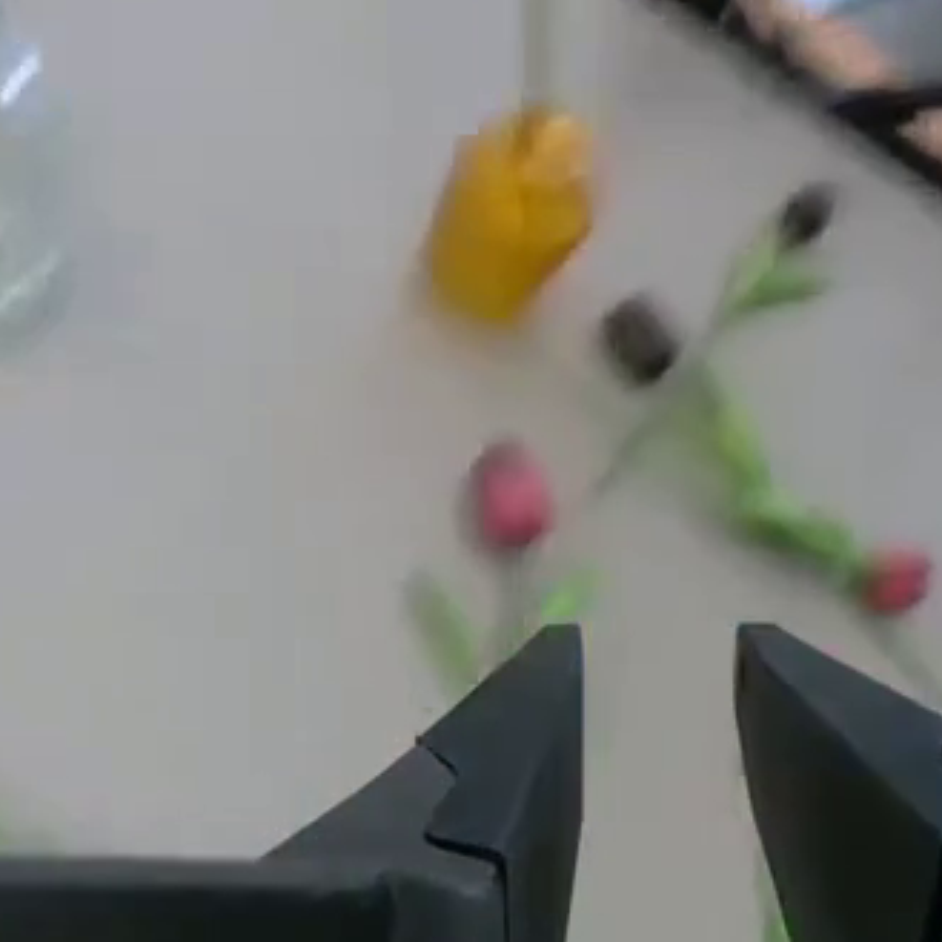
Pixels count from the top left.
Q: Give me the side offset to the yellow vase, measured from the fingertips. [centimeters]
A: left 3.9
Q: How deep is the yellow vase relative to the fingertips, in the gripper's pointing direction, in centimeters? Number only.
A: 34.7
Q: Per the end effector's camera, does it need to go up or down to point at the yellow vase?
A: up
